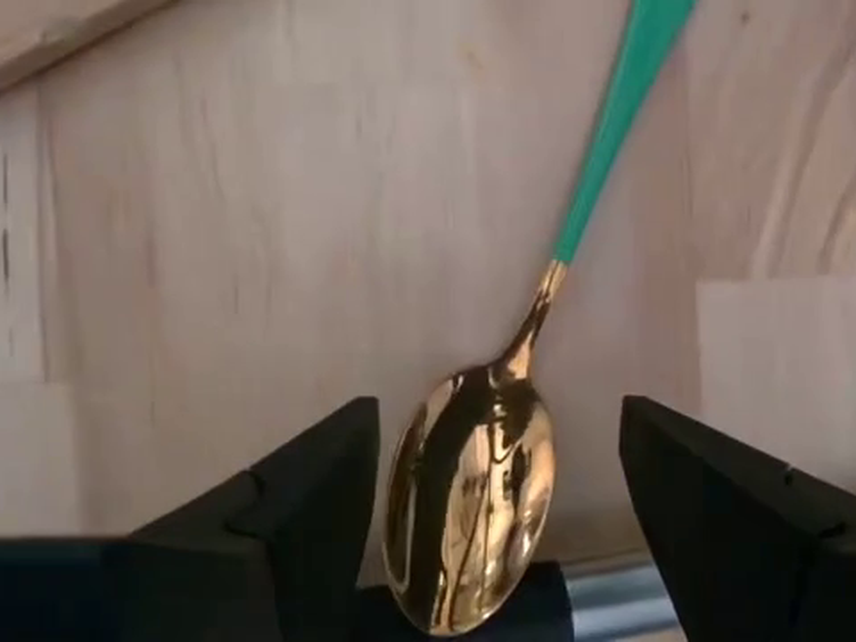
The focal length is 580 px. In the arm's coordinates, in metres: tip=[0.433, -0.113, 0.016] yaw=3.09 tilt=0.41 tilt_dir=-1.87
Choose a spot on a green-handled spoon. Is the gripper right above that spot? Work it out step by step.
Green-handled spoon: at (475, 466)
Spot straight below the gripper: (503, 427)
Offset right in the image ≈ -0.006 m
Offset up in the image ≈ -0.007 m
Image right, in the arm's axes = (cos(yaw), sin(yaw)) = (cos(3.09), sin(3.09)) = (-0.999, 0.052)
Image up, in the arm's axes = (-sin(yaw), cos(yaw)) = (-0.052, -0.999)
Move = offset right × image right + offset up × image up = -0.006 × (-0.999, 0.052) + (-0.007) × (-0.052, -0.999) = (0.006, 0.007) m
Target = tip + move = (0.433, -0.113) + (0.006, 0.007) = (0.439, -0.106) m
Length of the move = √(0.006² + 0.007²) = 0.009 m
Lined up (within 0.02 m)? 0.009 < 0.02, so yes
